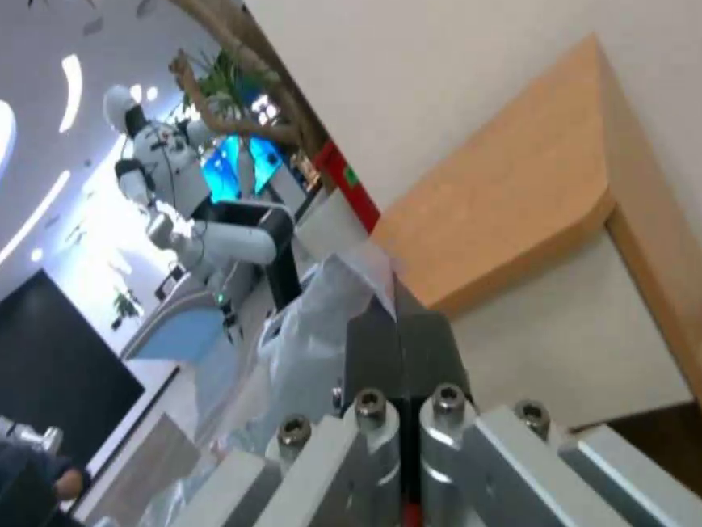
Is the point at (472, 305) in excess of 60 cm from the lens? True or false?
false
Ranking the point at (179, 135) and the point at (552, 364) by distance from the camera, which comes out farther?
the point at (179, 135)
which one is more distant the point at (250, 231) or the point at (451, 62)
the point at (250, 231)
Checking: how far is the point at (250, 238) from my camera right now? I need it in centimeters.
roughly 188.7 cm
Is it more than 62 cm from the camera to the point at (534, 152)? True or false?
false
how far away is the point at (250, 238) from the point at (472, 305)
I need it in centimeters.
roughly 163.7 cm
